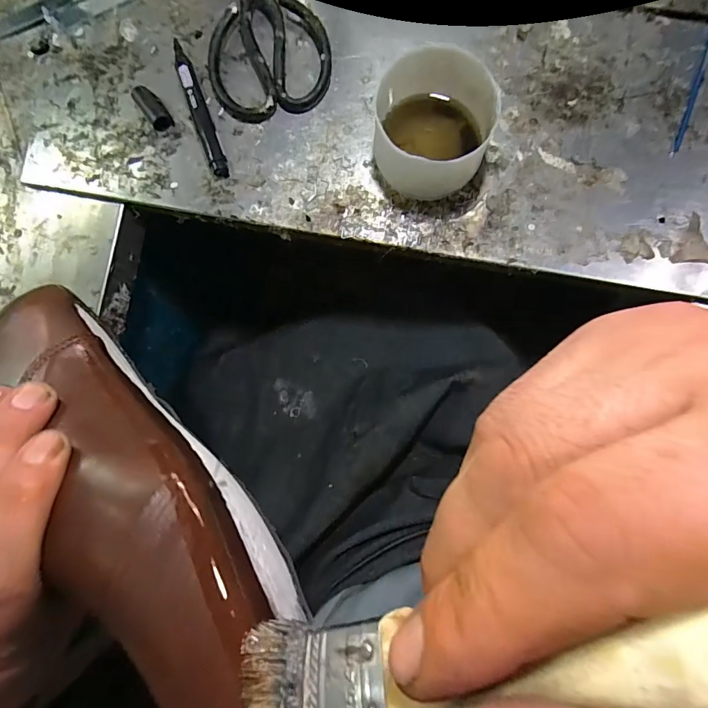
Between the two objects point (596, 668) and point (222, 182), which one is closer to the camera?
point (596, 668)

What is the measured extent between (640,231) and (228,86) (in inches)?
15.00

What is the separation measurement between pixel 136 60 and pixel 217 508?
42.7 cm

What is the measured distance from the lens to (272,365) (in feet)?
1.89

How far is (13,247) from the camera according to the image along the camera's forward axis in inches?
15.18

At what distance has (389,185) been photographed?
36.3 cm

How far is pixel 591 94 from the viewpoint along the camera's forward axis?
364 mm

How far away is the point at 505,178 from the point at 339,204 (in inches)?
5.68

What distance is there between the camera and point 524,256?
358mm

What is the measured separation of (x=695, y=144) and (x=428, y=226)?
236 mm

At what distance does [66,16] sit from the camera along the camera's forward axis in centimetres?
39.2

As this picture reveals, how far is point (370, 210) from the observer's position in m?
0.37

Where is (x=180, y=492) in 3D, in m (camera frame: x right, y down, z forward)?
(-0.058, 0.047, 0.142)

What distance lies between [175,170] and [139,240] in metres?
0.08

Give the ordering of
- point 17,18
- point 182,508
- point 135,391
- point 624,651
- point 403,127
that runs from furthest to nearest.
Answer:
point 17,18, point 403,127, point 135,391, point 182,508, point 624,651

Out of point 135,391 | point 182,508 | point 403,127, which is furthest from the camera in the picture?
point 403,127

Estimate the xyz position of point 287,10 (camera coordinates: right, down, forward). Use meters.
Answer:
(-0.059, -0.303, 0.373)

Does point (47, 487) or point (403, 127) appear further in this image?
point (403, 127)

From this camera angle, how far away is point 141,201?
14.88 inches

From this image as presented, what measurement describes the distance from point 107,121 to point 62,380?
311mm

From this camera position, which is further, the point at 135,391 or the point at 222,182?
the point at 222,182

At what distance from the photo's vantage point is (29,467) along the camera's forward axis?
14.4 centimetres

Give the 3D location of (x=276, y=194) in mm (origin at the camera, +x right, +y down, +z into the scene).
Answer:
(-68, -140, 371)
